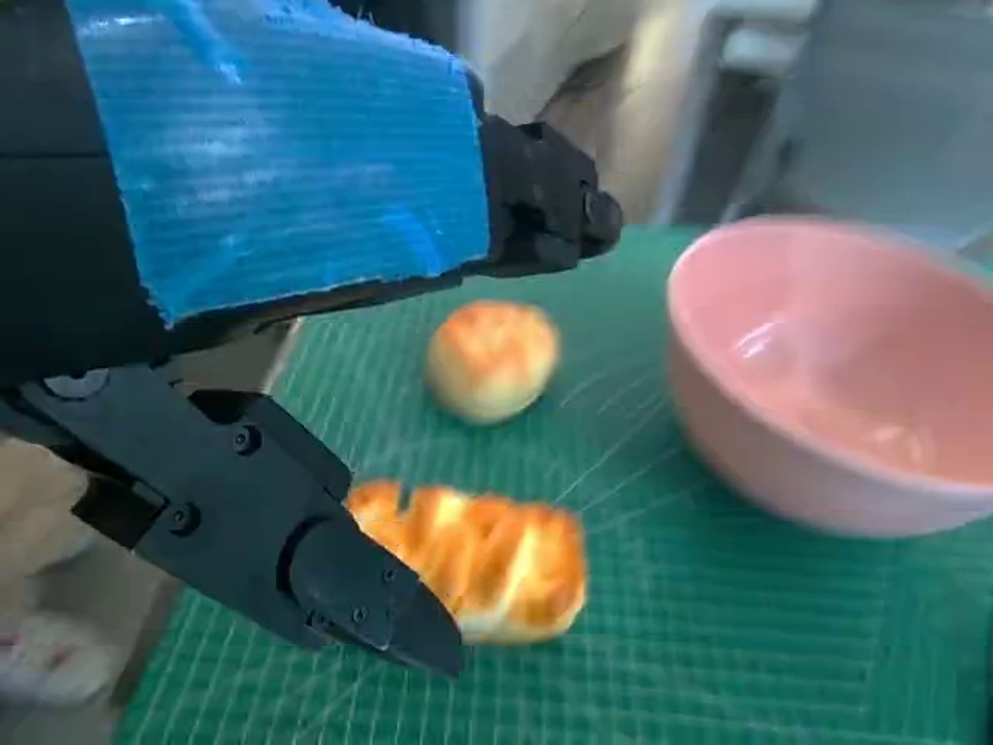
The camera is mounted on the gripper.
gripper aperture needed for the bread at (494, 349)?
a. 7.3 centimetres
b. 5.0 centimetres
a
